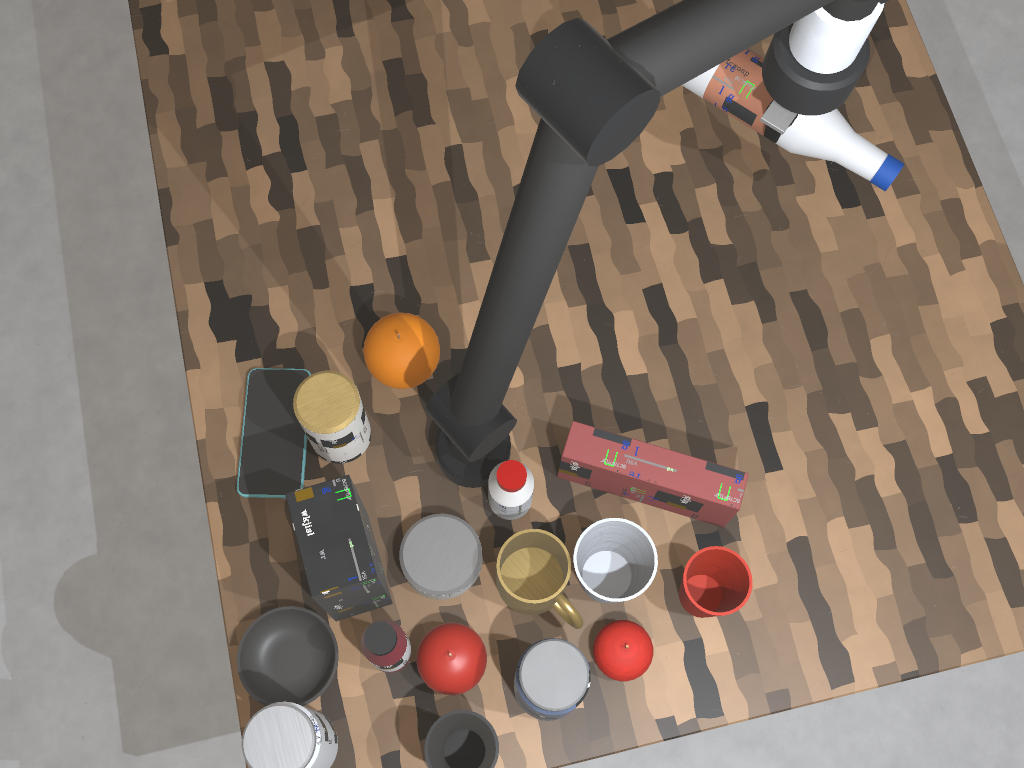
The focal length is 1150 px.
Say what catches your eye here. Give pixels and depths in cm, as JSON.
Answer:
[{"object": "bottle", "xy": [386, 646], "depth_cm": 106.3}]

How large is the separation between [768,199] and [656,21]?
664 millimetres

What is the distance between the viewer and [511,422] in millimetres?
1107

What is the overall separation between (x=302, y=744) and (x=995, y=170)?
1.905 m

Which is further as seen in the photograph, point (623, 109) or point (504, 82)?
point (504, 82)

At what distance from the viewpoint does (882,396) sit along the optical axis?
127.6 centimetres

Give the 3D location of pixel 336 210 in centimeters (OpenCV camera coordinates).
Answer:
(-20.5, -20.3, 134.0)

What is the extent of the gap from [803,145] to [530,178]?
1.293 feet

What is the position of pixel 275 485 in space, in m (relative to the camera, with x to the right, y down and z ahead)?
(-0.252, 0.108, 1.223)

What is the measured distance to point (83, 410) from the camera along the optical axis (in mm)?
2124

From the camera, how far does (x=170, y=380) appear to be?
2146mm

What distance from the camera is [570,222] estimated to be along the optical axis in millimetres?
805

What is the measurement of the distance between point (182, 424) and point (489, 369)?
4.192 feet

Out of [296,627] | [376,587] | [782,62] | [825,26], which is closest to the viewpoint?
[825,26]

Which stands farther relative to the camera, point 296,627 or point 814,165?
point 814,165

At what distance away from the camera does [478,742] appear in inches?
45.11

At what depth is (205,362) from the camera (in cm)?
127.6

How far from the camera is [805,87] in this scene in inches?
37.67
